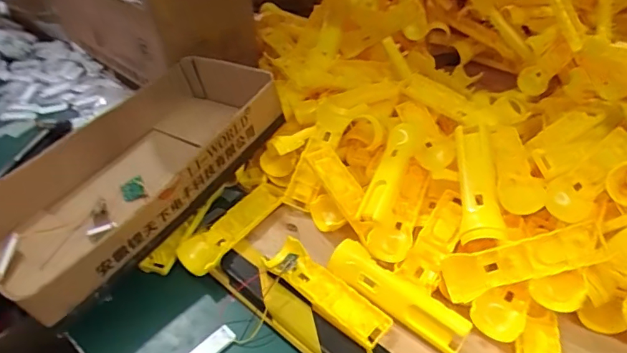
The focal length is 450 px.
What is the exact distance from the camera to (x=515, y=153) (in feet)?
1.923

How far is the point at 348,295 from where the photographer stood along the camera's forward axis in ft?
1.666

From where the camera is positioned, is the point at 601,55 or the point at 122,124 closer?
the point at 122,124

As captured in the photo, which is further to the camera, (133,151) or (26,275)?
(133,151)

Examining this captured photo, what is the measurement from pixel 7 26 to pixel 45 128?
1.205 feet

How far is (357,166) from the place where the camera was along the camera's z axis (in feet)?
2.196

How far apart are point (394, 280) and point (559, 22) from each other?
0.675 meters

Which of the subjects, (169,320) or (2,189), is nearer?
(169,320)

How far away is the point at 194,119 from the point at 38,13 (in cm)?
55.9

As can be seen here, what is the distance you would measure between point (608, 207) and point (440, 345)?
0.280 m

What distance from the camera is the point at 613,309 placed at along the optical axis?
1.600 feet

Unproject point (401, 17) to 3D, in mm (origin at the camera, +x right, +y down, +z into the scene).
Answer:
(165, -298, 851)

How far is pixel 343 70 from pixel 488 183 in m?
0.347

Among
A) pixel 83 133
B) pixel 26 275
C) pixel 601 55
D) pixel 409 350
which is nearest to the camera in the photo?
pixel 409 350

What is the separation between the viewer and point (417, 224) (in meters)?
0.561

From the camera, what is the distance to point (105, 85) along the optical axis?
0.868 metres

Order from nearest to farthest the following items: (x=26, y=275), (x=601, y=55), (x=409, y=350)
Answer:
(x=409, y=350), (x=26, y=275), (x=601, y=55)

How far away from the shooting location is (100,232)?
554mm

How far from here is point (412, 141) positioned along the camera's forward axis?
60.5 centimetres

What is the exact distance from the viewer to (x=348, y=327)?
48.5cm

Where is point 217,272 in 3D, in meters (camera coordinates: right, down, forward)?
(-0.115, 0.115, 0.546)

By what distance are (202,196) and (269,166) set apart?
11.5 centimetres

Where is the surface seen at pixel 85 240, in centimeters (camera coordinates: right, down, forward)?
(-28.3, 7.9, 56.5)
